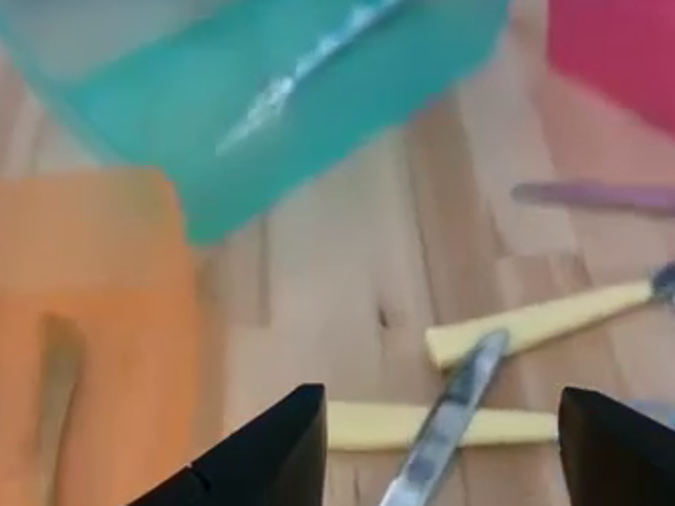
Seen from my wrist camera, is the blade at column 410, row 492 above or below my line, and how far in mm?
down: 104 mm

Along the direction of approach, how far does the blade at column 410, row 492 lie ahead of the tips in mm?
120 mm

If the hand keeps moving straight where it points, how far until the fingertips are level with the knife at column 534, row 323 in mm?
180 mm

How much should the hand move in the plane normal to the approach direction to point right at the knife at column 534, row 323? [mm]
right: 58 mm / down: 56 mm

